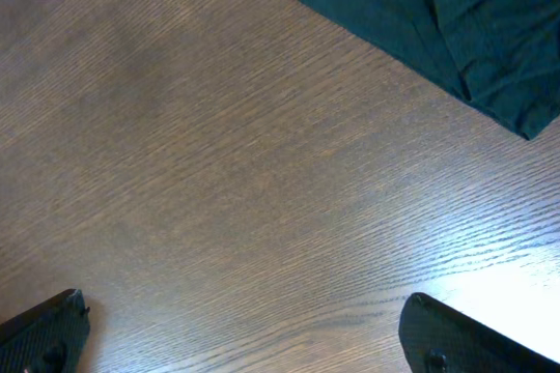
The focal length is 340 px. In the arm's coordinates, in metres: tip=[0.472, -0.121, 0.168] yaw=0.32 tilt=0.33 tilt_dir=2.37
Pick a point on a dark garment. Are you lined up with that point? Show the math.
Dark garment: at (492, 48)
Going straight down, the gripper lands at: (279, 199)
Error right in the image ≈ 0.140 m
Error up in the image ≈ 0.110 m
Image right, in the arm's axes = (cos(yaw), sin(yaw)) = (cos(0.32), sin(0.32)) = (0.949, 0.315)
Image up, in the arm's axes = (-sin(yaw), cos(yaw)) = (-0.315, 0.949)
Move = error right · image right + error up · image up = 0.140 · (0.949, 0.315) + 0.110 · (-0.315, 0.949) = (0.098, 0.148) m
Goal = tip + move = (0.472, -0.121) + (0.098, 0.148) = (0.570, 0.027) m
Length of the move = √(0.098² + 0.148²) = 0.178 m
Lined up (within 0.02 m)? 0.178 ≥ 0.02, so no
